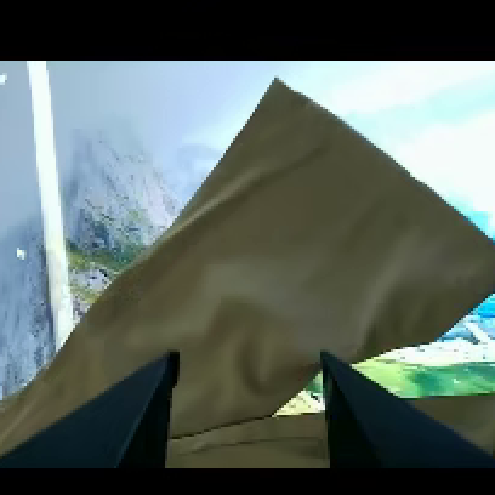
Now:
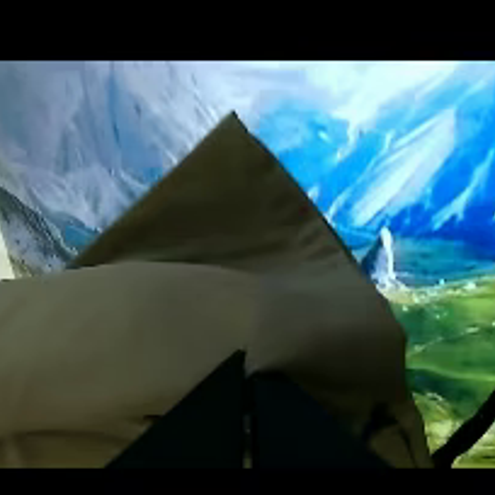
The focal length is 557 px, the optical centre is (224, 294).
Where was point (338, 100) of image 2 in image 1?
[482, 200]
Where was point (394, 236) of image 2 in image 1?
out of view
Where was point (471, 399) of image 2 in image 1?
out of view
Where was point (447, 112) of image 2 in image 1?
out of view
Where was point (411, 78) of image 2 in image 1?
out of view
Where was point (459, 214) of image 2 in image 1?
out of view
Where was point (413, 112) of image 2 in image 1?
out of view
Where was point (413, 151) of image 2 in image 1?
out of view
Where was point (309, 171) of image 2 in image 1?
hidden
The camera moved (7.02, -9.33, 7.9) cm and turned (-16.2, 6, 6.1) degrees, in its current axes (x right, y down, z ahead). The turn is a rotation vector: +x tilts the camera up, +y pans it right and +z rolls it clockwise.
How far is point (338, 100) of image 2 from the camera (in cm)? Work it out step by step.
Match in image 1: (482, 200)
Lens distortion: small
With the camera's turn undone = (482, 200) rotated by (16.2, -6, -6.1) degrees = (415, 7)
Disparity in y = 7 - 100 = -93 px
Pixels from centre = 7 - 294 = -287 px
Depth = (focal length * move down - pixels from centre * move ahead) / disparity = (557 * (-9.33) - (-287) * 7.9) / (-93) = (-5196.81 - (-2267.3)) / (-93) = -2929.51 / (-93) = 31.5 cm
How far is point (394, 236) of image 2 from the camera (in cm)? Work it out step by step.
Match in image 1: out of view, so can't triangulate
Estimated depth: about 31.4 cm
